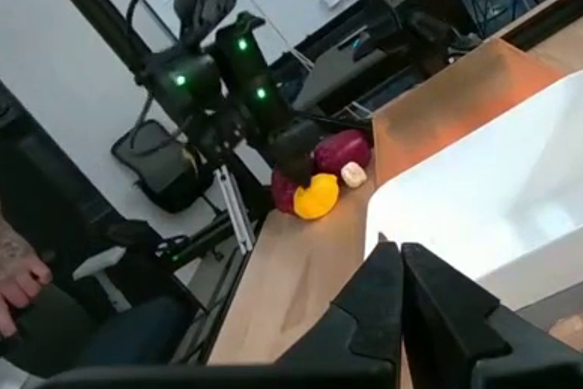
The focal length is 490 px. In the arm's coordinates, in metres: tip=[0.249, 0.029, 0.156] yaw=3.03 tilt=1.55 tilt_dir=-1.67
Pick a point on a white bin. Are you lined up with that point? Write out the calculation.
White bin: pixel (549, 209)
Where the gripper would land if it went straight down: below the image
Error right in the image ≈ 0.053 m
Error up in the image ≈ 0.255 m
Image right, in the arm's axes = (cos(yaw), sin(yaw)) = (cos(3.03), sin(3.03)) = (-0.994, 0.111)
Image up, in the arm's axes = (-sin(yaw), cos(yaw)) = (-0.111, -0.994)
Move = error right × image right + error up × image up = 0.053 × (-0.994, 0.111) + 0.255 × (-0.111, -0.994) = (-0.081, -0.248) m
Target = tip + move = (0.249, 0.029) + (-0.081, -0.248) = (0.168, -0.219) m
Distance to move = √((-0.081)² + (-0.248)²) = 0.261 m
Lined up (within 0.02 m)? 0.261 ≥ 0.02, so no
